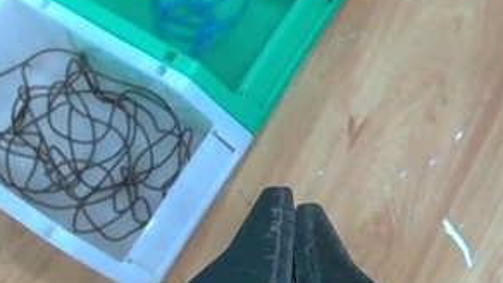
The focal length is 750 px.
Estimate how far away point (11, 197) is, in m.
0.419
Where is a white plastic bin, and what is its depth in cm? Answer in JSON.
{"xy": [23, 25], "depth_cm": 48.2}
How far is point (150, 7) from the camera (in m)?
0.539
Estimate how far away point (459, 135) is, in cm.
50.1
